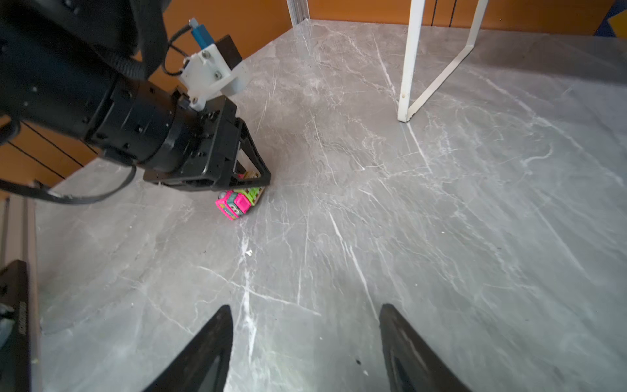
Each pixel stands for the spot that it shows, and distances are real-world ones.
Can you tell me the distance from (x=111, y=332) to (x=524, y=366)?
331 mm

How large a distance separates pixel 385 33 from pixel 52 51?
0.503 metres

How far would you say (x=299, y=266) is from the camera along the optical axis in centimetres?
20.6

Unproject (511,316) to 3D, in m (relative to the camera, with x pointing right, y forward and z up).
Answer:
(0.142, 0.151, -0.082)

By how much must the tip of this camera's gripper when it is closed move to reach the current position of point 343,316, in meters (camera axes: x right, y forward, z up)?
(0.031, 0.080, -0.044)

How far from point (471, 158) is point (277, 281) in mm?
231

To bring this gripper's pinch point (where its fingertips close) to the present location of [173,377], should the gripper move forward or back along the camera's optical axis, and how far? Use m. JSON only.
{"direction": "back", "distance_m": 0.034}

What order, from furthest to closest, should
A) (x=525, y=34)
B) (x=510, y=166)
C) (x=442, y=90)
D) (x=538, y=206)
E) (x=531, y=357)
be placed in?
1. (x=525, y=34)
2. (x=442, y=90)
3. (x=510, y=166)
4. (x=538, y=206)
5. (x=531, y=357)

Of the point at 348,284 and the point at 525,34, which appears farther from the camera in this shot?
the point at 525,34

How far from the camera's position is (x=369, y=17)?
0.542 meters

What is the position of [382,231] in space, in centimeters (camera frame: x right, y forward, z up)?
(7.2, 20.7, -3.7)

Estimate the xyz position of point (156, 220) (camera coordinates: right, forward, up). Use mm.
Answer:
(-192, 283, -39)

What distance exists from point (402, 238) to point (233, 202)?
0.564 ft

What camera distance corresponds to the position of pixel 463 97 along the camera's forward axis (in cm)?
28.9

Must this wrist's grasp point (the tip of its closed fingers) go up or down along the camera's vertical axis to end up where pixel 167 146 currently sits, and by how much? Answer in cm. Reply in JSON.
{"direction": "up", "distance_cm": 7.9}

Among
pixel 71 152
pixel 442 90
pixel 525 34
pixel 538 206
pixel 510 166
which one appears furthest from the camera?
pixel 71 152

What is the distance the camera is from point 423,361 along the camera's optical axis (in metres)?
0.063

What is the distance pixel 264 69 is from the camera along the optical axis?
1.583 ft

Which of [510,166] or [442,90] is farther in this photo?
[442,90]

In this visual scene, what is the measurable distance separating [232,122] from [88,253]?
265mm

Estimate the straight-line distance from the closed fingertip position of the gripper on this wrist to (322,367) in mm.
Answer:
96

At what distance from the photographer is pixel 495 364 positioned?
14.0 centimetres

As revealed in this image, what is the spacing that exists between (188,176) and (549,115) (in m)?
0.372

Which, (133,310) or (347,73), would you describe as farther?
(347,73)

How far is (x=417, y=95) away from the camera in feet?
1.026

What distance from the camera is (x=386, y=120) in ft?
0.973

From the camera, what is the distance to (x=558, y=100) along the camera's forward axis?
252mm
